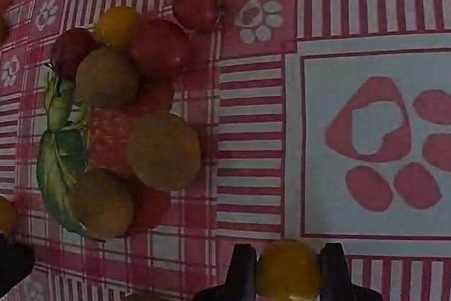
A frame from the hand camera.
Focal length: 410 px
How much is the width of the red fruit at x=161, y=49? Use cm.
Around 2.3 cm across.
